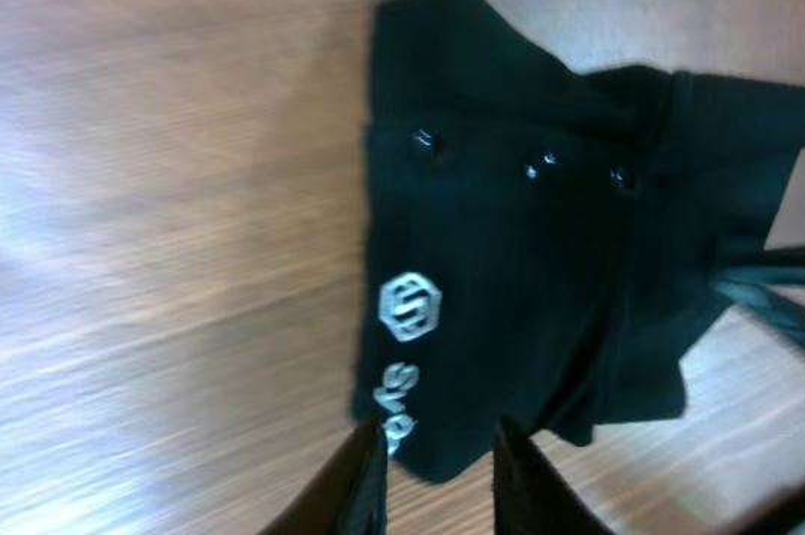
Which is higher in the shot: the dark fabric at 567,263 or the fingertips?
The dark fabric at 567,263.
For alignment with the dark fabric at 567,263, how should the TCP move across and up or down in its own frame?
Right 6.7 centimetres / down 4.1 centimetres.
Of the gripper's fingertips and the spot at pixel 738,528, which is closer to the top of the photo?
The gripper's fingertips.
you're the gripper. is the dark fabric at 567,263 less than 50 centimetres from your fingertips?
Yep.
